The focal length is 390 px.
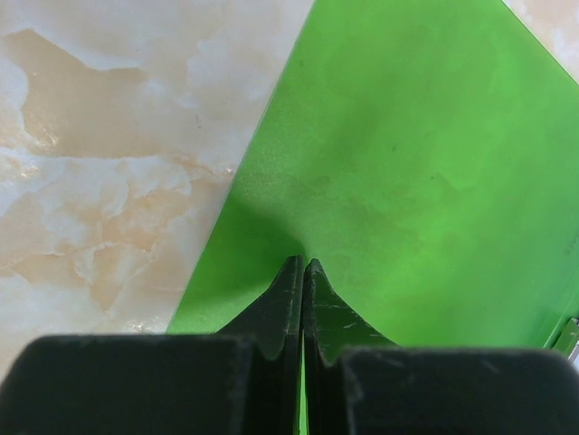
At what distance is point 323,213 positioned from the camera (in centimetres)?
15.0

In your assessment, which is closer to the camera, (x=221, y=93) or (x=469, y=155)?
(x=221, y=93)

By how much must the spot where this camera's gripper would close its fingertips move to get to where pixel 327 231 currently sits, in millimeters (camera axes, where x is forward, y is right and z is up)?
(4, 10, 14)

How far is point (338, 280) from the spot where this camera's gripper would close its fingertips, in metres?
0.02

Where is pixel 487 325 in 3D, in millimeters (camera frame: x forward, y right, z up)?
(223, 115, -63)

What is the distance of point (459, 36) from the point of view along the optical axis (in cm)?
14.9

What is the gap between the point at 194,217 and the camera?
0.13m

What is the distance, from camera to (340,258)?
16.1 centimetres

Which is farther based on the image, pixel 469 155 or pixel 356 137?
pixel 469 155

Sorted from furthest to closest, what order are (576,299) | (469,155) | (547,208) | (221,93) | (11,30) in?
(576,299) > (547,208) > (469,155) > (221,93) > (11,30)

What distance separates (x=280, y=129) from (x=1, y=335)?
0.11 m

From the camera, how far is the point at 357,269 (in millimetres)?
167

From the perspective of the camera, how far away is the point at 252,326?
0.272 feet

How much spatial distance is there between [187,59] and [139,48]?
0.042 feet

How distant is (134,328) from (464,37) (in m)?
0.16

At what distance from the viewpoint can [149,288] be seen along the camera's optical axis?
13.1 centimetres

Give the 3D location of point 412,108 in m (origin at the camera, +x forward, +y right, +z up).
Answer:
(0.151, 0.048, 0.043)

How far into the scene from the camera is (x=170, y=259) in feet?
0.43

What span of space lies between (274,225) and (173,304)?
0.04 meters

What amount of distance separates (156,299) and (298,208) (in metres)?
0.06

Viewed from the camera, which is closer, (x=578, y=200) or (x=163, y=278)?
(x=163, y=278)

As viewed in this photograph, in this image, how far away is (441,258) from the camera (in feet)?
0.61

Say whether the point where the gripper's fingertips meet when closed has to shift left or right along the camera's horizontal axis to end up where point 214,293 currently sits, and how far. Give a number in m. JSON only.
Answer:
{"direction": "left", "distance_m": 0.031}

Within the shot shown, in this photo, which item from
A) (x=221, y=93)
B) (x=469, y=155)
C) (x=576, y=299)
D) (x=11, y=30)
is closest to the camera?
(x=11, y=30)

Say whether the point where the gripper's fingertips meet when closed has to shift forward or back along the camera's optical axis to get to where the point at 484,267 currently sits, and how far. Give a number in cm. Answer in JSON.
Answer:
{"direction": "forward", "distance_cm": 5.4}

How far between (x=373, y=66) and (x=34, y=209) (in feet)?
0.38

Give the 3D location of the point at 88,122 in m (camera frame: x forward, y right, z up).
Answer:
(0.107, -0.055, 0.026)
